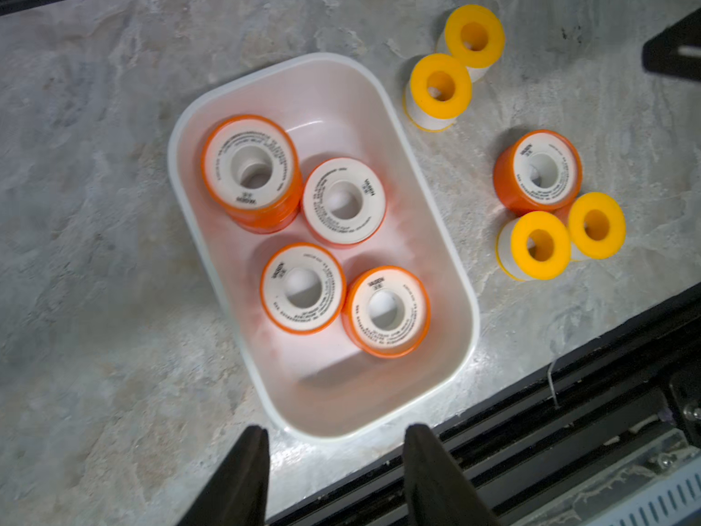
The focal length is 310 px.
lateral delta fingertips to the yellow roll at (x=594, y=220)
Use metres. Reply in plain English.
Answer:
In the left-right direction, the yellow roll at (x=594, y=220) is displaced from the claw by 0.239 m right.
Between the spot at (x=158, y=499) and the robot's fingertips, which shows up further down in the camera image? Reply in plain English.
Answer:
The spot at (x=158, y=499) is further down in the camera image.
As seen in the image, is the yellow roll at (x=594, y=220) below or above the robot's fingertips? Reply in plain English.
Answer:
In the image, the yellow roll at (x=594, y=220) is above the robot's fingertips.
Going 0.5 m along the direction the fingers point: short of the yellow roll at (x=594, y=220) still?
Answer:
nope
